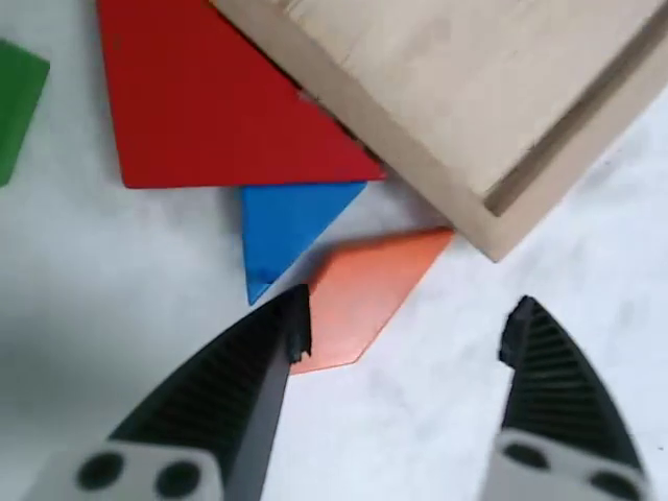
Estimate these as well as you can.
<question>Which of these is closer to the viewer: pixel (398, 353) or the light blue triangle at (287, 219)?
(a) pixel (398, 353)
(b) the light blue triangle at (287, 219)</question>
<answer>b</answer>
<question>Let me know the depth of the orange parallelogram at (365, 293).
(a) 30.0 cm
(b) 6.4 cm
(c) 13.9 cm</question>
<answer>c</answer>
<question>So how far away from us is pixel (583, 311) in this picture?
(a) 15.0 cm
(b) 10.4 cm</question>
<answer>a</answer>
